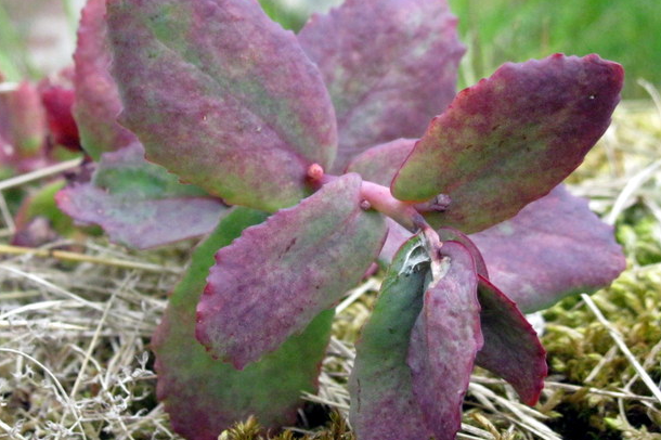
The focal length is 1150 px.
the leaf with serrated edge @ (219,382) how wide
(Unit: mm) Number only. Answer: 32
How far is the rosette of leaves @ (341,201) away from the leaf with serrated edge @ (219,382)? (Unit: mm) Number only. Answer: 41
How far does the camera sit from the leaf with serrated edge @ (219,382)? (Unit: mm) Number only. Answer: 210
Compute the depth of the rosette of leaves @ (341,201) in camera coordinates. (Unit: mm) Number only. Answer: 199
